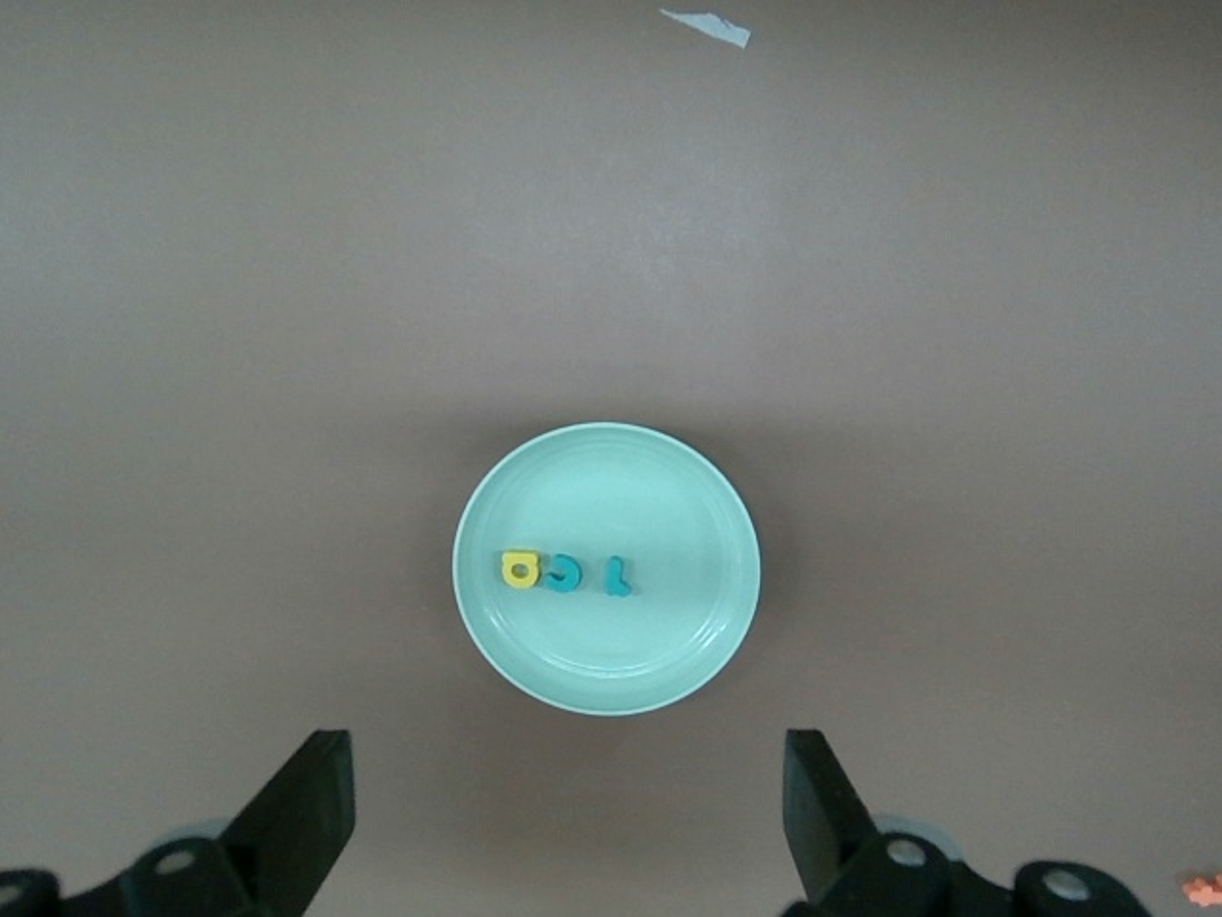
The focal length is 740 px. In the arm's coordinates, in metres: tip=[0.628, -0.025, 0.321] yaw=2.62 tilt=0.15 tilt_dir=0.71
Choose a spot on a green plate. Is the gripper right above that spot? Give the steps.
Green plate: pixel (587, 495)
Spot straight below the gripper: (625, 450)
Offset right in the picture ≈ -0.026 m
Offset up in the picture ≈ -0.031 m
Picture right, in the arm's axes = (cos(yaw), sin(yaw)) = (cos(2.62), sin(2.62)) = (-0.867, 0.498)
Picture up, in the arm's axes = (-sin(yaw), cos(yaw)) = (-0.498, -0.867)
Move = offset right × picture right + offset up × picture up = -0.026 × (-0.867, 0.498) + (-0.031) × (-0.498, -0.867) = (0.038, 0.014) m
Target = tip + move = (0.628, -0.025) + (0.038, 0.014) = (0.666, -0.011) m
Length of the move = √(0.038² + 0.014²) = 0.040 m
Lined up (within 0.02 m)? 0.040 ≥ 0.02, so no
